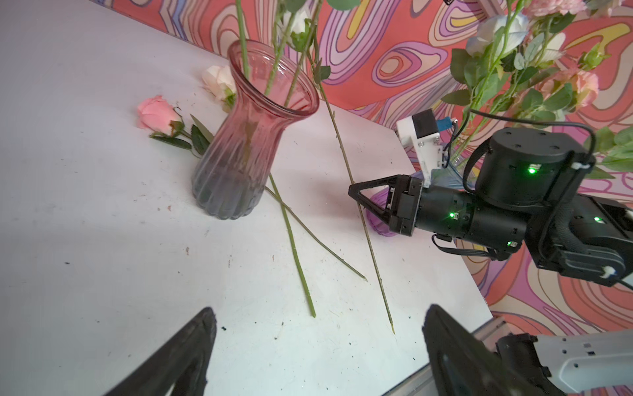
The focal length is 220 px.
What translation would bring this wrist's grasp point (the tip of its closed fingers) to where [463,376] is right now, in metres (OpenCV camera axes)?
(0.048, 0.004, -0.023)

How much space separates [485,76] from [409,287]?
416 mm

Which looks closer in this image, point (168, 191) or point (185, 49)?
point (168, 191)

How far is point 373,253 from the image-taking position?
49.2 cm

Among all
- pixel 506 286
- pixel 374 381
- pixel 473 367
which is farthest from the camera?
pixel 506 286

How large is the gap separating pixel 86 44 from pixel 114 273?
37.6 cm

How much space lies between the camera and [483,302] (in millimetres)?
654

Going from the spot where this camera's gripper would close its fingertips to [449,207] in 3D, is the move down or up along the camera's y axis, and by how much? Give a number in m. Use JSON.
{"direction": "up", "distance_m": 0.037}

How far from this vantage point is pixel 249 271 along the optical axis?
0.327 metres

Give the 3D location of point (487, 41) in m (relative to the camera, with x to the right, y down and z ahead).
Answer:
(0.274, -0.231, 0.358)

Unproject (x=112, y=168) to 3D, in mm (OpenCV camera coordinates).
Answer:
(-277, -33, 297)

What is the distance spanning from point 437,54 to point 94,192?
3.124ft

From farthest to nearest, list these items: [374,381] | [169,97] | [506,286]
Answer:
[506,286]
[169,97]
[374,381]

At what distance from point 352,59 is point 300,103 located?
54.8cm

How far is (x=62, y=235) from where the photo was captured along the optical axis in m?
0.238

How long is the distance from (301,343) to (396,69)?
809mm

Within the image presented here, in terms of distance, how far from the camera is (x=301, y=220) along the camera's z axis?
42.9 cm

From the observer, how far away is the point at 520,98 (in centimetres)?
41.5

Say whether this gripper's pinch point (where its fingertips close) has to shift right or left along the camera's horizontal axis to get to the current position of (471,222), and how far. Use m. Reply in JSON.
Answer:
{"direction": "right", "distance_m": 0.174}

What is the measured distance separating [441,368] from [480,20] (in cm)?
96.7

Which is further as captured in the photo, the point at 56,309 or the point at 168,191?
the point at 168,191

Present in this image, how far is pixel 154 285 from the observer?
0.851 ft

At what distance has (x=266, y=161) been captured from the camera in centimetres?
28.3

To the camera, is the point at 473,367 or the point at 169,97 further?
the point at 169,97

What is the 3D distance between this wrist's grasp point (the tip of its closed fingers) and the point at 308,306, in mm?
281

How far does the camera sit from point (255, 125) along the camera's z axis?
232 mm

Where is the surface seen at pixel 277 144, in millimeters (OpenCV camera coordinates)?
(-51, -57, 270)
